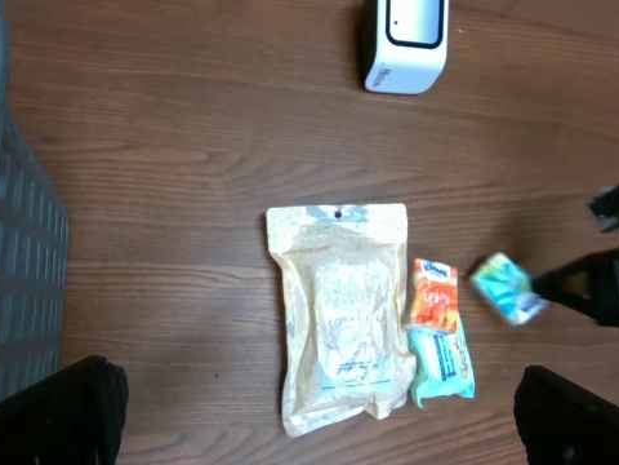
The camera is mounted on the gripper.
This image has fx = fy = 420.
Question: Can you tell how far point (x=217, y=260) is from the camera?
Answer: 43.9 cm.

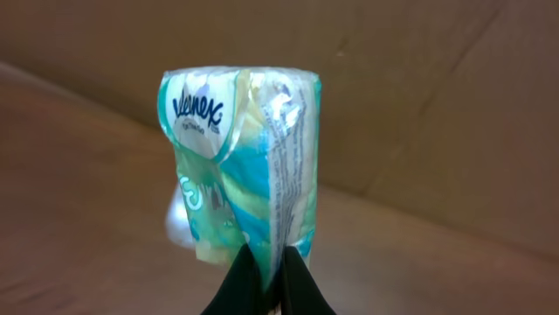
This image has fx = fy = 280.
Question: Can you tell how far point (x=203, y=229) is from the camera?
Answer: 10.6 cm.

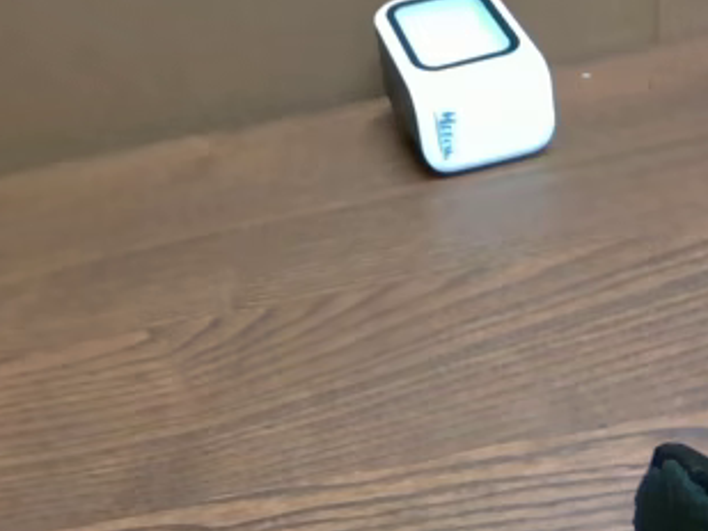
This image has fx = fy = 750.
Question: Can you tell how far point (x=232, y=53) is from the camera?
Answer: 60.2 cm.

